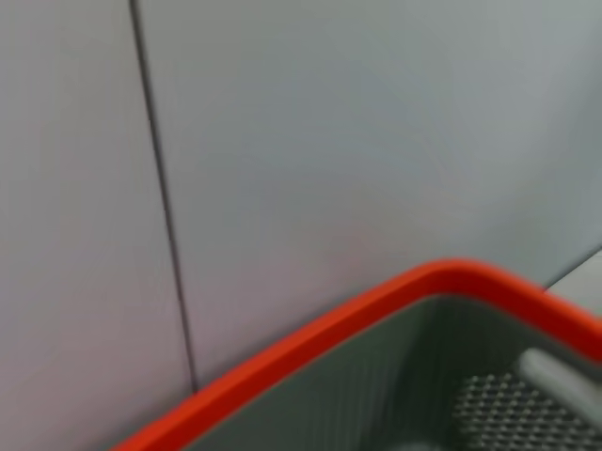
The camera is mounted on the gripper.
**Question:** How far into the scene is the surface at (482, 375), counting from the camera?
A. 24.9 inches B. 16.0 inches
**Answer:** B

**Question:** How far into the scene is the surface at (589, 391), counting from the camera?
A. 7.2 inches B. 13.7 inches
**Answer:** B

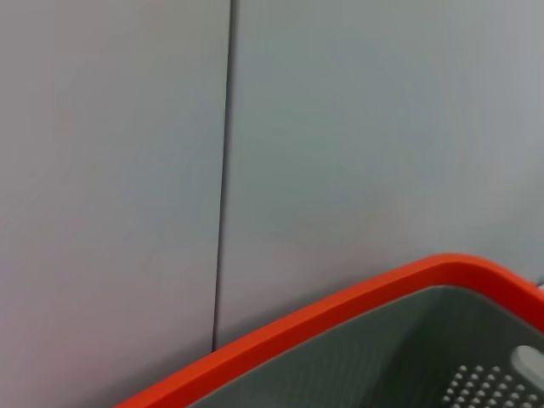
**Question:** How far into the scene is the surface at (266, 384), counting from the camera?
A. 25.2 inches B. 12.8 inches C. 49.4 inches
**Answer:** B

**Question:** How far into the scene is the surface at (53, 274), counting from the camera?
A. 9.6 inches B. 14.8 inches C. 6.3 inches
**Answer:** A

